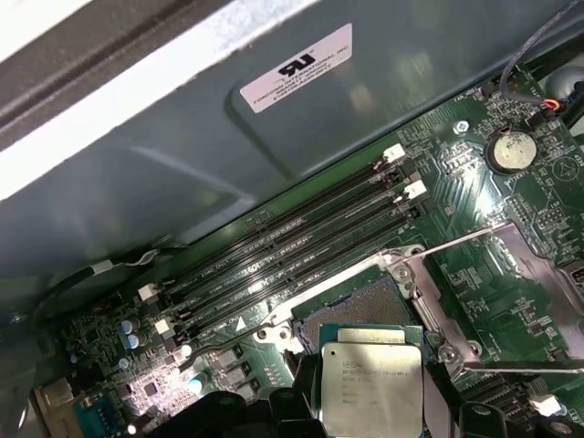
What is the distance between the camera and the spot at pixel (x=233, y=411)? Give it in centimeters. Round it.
Approx. 10 centimeters.
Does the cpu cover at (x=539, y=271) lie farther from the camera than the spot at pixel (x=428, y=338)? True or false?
False.
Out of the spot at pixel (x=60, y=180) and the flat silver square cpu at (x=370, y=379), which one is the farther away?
The flat silver square cpu at (x=370, y=379).
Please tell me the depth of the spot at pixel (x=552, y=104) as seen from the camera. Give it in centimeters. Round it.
Approx. 16 centimeters.
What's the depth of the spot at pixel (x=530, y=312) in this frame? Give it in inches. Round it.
Approx. 7 inches.
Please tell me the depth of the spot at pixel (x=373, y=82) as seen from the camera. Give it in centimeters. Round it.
Approx. 12 centimeters.
